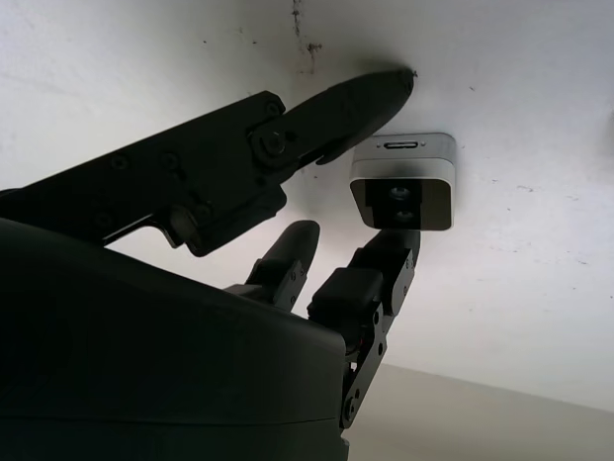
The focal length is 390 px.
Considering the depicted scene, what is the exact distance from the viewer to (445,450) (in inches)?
30.11

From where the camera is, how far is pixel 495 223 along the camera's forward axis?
19.6cm

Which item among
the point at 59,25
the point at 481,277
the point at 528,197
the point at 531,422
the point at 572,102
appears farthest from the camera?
the point at 531,422

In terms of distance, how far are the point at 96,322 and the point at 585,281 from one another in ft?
0.86

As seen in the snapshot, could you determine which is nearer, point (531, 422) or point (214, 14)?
point (214, 14)

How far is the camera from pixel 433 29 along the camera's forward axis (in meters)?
0.11

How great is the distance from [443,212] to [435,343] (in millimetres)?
329

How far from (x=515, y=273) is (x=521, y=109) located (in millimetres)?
140

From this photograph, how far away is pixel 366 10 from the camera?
114 mm

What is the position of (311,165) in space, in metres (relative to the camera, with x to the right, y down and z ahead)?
(0.002, -0.031, 0.188)

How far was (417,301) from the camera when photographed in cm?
32.5

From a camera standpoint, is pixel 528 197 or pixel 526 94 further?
pixel 528 197

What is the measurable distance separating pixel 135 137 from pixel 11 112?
0.07 meters

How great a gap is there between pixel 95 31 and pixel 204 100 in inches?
1.75

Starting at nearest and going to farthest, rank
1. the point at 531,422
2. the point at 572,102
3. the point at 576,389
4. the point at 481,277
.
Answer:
the point at 572,102 → the point at 481,277 → the point at 576,389 → the point at 531,422

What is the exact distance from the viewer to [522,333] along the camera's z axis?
0.34 metres

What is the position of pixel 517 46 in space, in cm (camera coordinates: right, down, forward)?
(6.2, -5.4, 11.2)

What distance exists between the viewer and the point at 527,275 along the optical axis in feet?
0.78

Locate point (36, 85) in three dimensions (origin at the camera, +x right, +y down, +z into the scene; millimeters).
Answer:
(-125, -67, 181)

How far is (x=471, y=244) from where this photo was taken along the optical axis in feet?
0.72

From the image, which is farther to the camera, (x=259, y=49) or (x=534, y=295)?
(x=534, y=295)

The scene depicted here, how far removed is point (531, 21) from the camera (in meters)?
0.10

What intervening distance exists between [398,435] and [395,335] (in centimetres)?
43.1
